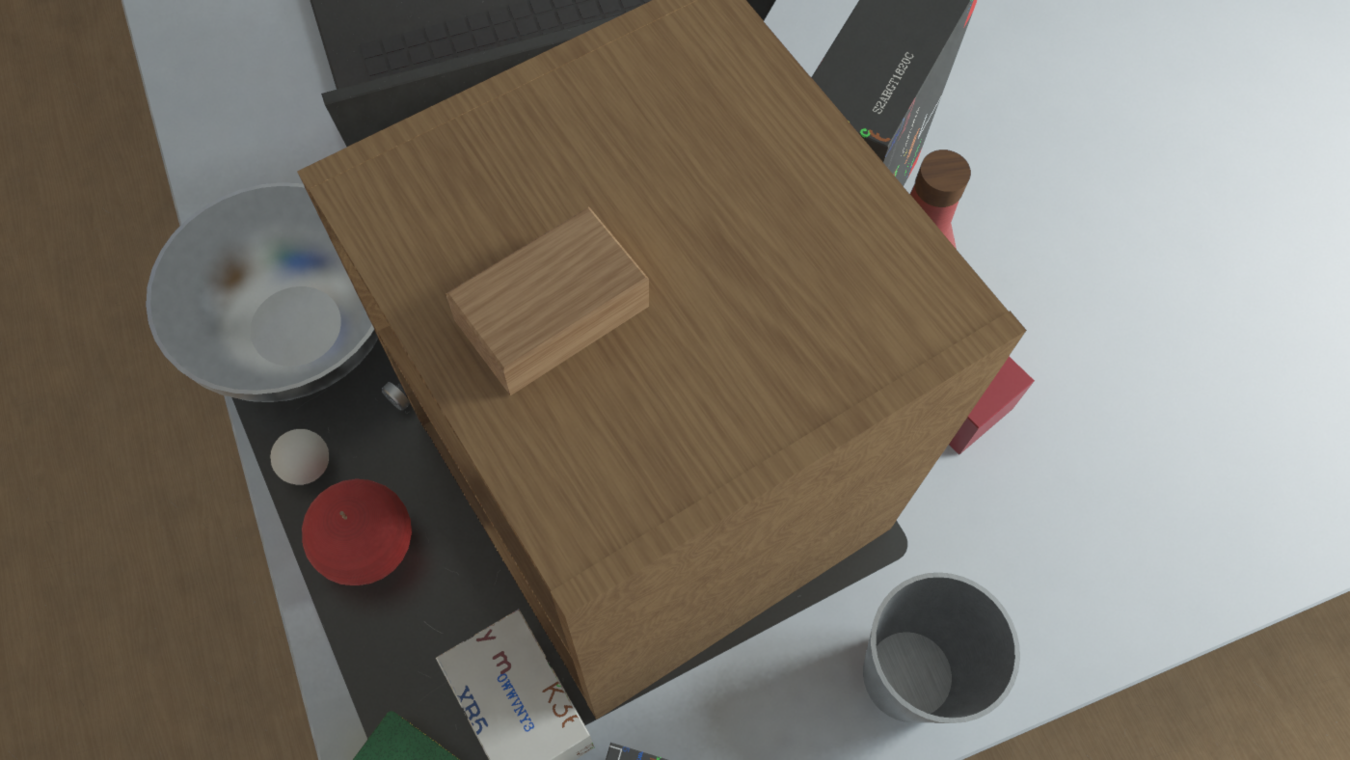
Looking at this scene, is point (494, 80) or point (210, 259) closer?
point (494, 80)

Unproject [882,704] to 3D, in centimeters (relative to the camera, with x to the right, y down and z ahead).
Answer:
(13.6, 21.2, 74.0)

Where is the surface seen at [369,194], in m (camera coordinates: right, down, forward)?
(-0.148, -0.090, 0.550)

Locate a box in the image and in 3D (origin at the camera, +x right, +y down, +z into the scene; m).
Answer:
(514, 695), at (-0.099, 0.195, 0.701)

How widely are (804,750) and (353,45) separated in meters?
0.68

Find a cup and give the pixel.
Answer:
(940, 651)

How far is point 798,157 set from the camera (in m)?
0.56

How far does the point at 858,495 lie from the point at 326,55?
0.63 metres

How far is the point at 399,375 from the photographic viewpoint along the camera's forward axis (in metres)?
0.75

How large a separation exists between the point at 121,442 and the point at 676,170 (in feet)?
4.22

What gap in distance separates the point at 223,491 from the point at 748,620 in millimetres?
1009

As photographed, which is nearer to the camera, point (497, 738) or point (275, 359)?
point (497, 738)

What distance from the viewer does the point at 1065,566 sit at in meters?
0.81

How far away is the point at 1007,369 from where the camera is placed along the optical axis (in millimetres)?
816

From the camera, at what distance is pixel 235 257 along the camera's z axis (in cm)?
87.3

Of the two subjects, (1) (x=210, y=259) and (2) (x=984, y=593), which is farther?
(1) (x=210, y=259)

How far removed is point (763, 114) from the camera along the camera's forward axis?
57.5 centimetres

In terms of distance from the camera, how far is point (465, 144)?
0.56 metres

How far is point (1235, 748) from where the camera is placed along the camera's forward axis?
1440mm
